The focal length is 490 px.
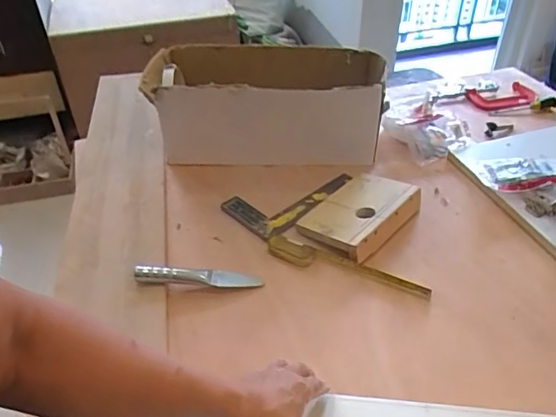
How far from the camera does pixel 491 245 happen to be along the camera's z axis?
0.852 meters

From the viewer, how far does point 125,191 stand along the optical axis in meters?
0.984

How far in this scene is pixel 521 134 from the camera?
108.3 cm

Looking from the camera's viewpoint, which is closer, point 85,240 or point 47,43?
point 85,240

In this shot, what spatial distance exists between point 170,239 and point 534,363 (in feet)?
2.030

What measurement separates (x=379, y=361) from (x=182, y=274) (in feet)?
1.075

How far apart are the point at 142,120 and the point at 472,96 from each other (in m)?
0.853

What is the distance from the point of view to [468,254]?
83.9 centimetres

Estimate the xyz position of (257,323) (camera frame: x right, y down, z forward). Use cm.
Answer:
(-3.0, 17.1, 72.7)

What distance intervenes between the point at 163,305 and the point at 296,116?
0.441 metres

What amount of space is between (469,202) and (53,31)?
224.1 cm

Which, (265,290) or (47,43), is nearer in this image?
(265,290)

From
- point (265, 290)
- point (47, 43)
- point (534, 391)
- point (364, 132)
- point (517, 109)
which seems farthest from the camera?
point (47, 43)

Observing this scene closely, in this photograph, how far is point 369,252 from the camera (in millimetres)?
825

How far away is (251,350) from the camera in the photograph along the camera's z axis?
27.72 inches

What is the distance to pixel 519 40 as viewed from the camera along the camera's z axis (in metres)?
2.464

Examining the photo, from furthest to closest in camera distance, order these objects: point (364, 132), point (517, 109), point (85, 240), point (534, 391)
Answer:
1. point (517, 109)
2. point (364, 132)
3. point (85, 240)
4. point (534, 391)

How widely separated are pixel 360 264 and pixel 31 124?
208.9cm

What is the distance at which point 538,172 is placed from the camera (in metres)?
0.928

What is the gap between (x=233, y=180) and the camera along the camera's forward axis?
1.044 metres

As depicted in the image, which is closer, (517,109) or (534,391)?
(534,391)

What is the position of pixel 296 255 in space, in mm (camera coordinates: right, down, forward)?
(32, 80, 827)

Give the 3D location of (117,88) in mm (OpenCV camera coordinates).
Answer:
(-432, -323, 1326)
